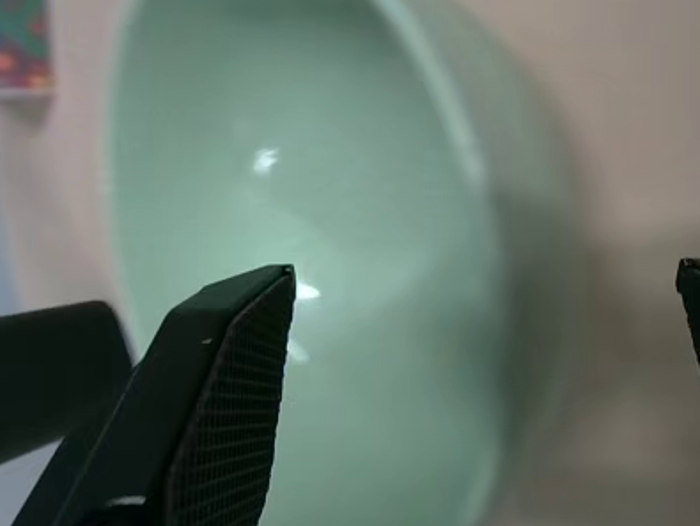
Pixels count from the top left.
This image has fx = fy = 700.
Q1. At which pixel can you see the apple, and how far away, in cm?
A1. I can't answer that: there isn't an apple in the photo.

